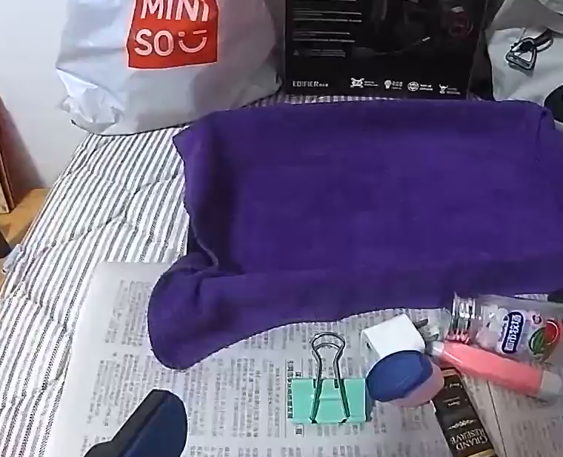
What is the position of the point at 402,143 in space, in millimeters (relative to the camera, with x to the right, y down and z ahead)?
(113, -83, 419)

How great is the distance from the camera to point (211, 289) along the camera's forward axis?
268 millimetres

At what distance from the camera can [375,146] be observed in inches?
16.42

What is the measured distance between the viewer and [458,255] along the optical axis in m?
0.315

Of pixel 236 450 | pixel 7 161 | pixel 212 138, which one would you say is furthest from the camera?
pixel 7 161

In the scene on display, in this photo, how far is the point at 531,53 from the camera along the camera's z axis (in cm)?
40.9

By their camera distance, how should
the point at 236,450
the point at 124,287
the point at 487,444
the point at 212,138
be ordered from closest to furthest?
1. the point at 487,444
2. the point at 236,450
3. the point at 124,287
4. the point at 212,138

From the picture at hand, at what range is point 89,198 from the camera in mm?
406

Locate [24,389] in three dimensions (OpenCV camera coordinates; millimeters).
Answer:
(-185, 104, 266)

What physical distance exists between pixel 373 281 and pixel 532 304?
0.099 m

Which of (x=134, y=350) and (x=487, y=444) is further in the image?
(x=134, y=350)

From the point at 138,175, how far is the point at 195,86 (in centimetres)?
10.1

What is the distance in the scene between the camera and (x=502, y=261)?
26.7 centimetres

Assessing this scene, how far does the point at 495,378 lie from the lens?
0.236m

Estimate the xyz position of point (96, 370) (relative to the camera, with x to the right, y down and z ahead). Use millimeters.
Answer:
(-125, 88, 272)

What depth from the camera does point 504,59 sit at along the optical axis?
0.435 metres

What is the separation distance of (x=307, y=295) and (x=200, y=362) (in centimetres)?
8.0

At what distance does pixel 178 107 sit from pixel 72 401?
0.985 ft

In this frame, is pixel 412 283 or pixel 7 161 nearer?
pixel 412 283

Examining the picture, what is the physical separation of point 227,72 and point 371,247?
0.236m

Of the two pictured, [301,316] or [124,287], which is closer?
[301,316]

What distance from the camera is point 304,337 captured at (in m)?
0.283

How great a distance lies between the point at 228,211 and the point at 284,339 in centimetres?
12.2
